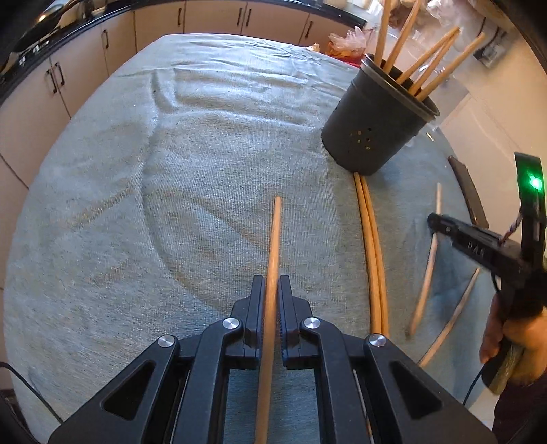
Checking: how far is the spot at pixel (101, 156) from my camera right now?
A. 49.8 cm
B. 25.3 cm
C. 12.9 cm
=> C.
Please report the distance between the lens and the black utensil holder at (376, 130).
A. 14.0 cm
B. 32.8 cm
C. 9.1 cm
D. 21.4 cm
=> A.
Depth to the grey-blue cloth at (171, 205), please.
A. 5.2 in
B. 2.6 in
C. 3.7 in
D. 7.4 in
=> A.
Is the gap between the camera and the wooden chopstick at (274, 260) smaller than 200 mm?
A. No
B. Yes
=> B.
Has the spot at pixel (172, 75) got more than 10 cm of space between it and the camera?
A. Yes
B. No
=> A.
